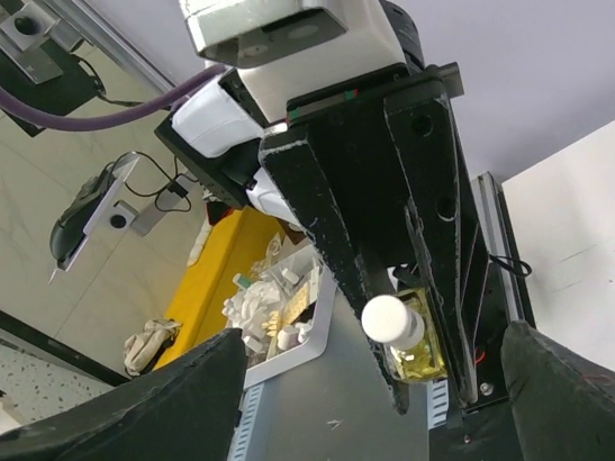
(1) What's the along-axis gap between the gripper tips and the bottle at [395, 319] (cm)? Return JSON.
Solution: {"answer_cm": 0.7}
